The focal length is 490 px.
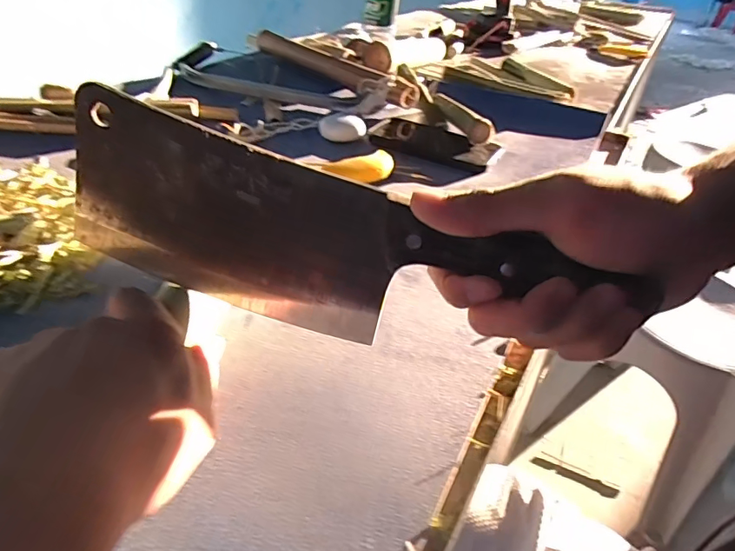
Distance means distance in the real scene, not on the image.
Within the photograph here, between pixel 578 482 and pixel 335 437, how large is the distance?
45.90 inches

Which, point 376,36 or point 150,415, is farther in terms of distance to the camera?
point 376,36

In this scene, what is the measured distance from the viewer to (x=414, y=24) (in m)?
1.358

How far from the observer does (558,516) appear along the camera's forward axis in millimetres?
463

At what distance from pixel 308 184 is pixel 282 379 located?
0.374ft

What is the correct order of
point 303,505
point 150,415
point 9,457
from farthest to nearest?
point 303,505 → point 150,415 → point 9,457

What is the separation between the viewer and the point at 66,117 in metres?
0.544

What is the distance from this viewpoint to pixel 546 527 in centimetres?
44.9

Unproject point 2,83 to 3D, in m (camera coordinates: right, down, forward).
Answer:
(-1.363, -0.715, 1.815)

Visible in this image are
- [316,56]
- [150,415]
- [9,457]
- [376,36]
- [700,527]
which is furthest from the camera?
[700,527]

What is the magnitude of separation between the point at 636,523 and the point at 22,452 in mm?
1297

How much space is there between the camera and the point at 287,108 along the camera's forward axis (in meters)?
0.678

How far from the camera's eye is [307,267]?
249 millimetres

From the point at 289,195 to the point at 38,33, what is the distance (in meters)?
2.131

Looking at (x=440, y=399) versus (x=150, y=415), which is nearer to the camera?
(x=150, y=415)

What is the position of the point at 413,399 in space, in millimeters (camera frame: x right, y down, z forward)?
(25, 69, 270)

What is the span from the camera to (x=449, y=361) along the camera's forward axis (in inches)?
11.63

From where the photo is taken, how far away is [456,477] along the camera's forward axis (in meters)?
0.234

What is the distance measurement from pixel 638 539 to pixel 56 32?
7.683 feet

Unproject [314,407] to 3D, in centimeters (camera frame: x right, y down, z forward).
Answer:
(-2.9, 7.1, 26.1)

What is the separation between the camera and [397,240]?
22.3 centimetres

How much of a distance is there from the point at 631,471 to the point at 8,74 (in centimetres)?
243.3
